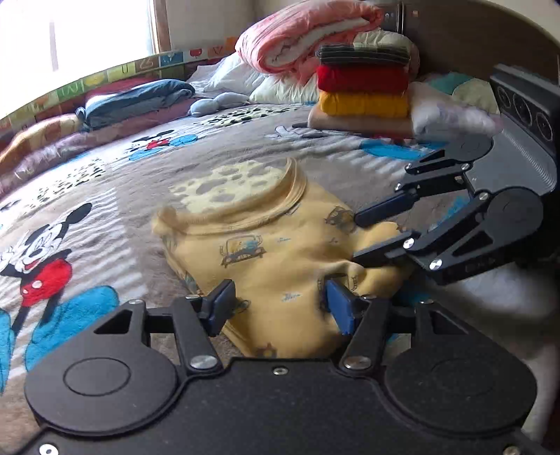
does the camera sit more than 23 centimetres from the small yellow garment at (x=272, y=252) Nope
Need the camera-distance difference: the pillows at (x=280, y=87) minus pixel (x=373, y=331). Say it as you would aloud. Eighty-seven centimetres
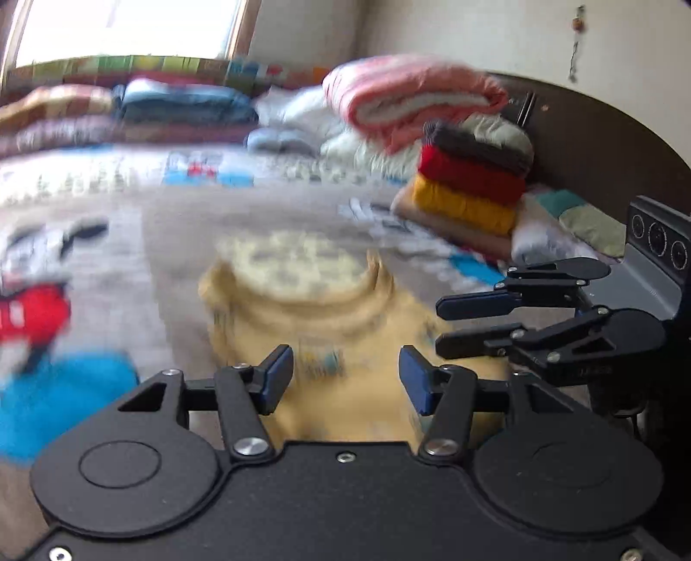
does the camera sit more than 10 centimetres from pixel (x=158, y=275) Yep
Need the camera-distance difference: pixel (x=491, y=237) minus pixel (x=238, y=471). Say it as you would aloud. Forty-six centimetres
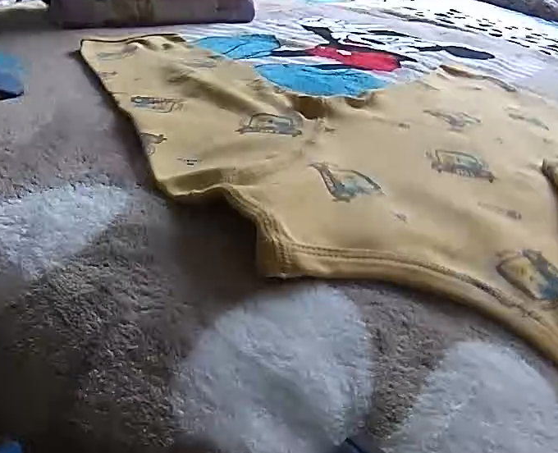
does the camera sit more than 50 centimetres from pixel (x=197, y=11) Yep
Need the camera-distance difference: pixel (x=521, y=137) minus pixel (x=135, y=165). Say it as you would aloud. Nine centimetres
